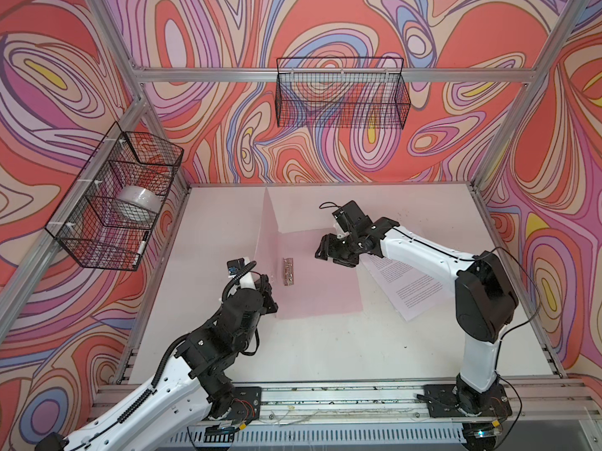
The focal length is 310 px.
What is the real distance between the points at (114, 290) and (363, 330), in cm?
70.2
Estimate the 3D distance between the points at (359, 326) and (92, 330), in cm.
68.7
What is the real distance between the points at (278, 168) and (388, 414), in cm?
88.7
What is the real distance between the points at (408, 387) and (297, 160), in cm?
83.7
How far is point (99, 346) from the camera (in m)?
0.774
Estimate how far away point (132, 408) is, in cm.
46.1
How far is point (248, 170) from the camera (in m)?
1.222
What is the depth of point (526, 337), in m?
0.860
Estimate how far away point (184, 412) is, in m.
0.584
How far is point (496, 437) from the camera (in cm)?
70.6
